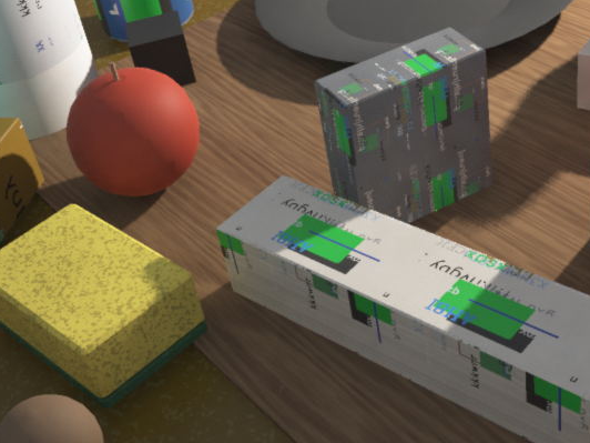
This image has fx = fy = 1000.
Question: Give me the depth of the box @ (447, 318). I need it in centimetres.
Answer: approx. 38.2 centimetres

Question: Camera distance of the cube @ (161, 47)? I need it in centimetres.
Answer: approx. 62.0 centimetres

Question: Need depth of the sponge @ (91, 302) from the camera. I need it in centimetres.
Answer: approx. 43.1 centimetres

Question: Pick the nearer of the spot at (348, 270) and the spot at (100, 127).
Answer: the spot at (348, 270)

Question: From this vantage point, how far off is the spot at (471, 280)? I need it in centimetres.
Answer: approx. 39.6 centimetres

Question: How far would I have to move to get from the cube @ (161, 47) to the sponge @ (91, 302) in a straight line? I need it in centimetres.
Answer: approx. 23.7 centimetres

Question: Could you estimate how far the spot at (433, 94) is from the camera? I need it in centimetres.
Answer: approx. 45.8 centimetres

Question: How far does the camera sit from the spot at (50, 234)? I need it in centimetres.
Answer: approx. 47.4 centimetres

